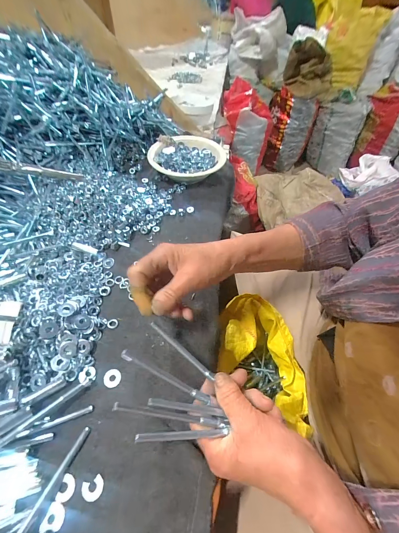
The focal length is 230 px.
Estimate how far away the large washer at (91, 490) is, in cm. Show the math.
Edges: (96, 475), (96, 500)
Actual size ≈ 2.2 cm
Size in pixels = 500 − 475 = 25 px
Depth = focal length × actual size / size in pixels = 230 × 2.2 / 25 = 20.2 cm
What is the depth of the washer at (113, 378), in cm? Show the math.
Edges: (112, 369), (112, 388)
Actual size ≈ 2.3 cm
Size in pixels = 388 − 369 = 19 px
Depth = focal length × actual size / size in pixels = 230 × 2.3 / 19 = 27.8 cm
